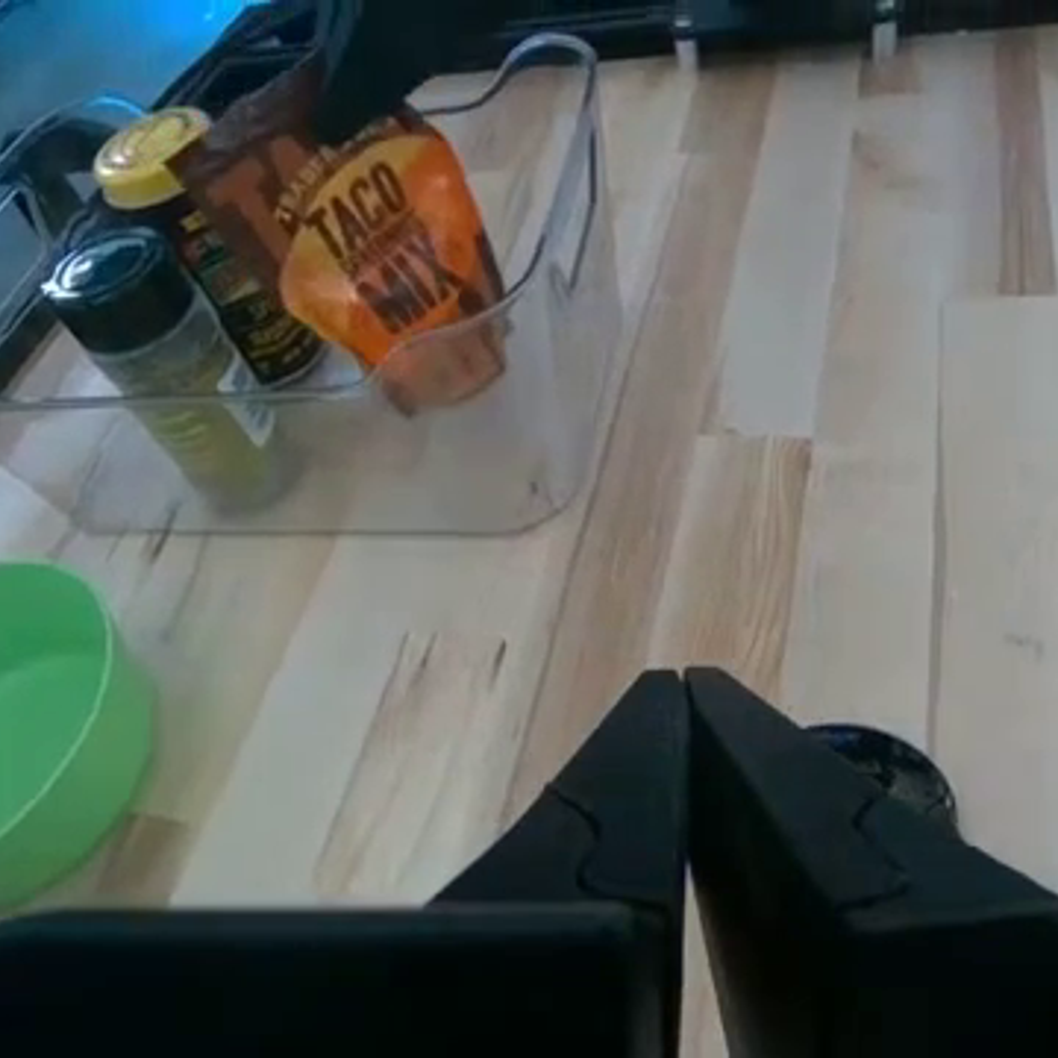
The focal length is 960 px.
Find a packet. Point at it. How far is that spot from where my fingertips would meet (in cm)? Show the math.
Where the fingertips would meet: at (694, 704), depth ≈ 11.0 cm
Packet: at (348, 218), depth ≈ 29.7 cm
Ahead = object depth − fingertip depth = 29.7 − 11.0 = 18.7 cm
Right of the fingertips ≈ -9.1 cm
Down from the fingertips ≈ -11.9 cm
Straight-line distance = √(ahead² + right² + down²) = √(18.7² + (-9.1)² + (-11.9)²) = 24.0 cm
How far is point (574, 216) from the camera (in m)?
0.323
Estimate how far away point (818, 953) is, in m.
0.061
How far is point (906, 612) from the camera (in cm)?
30.3
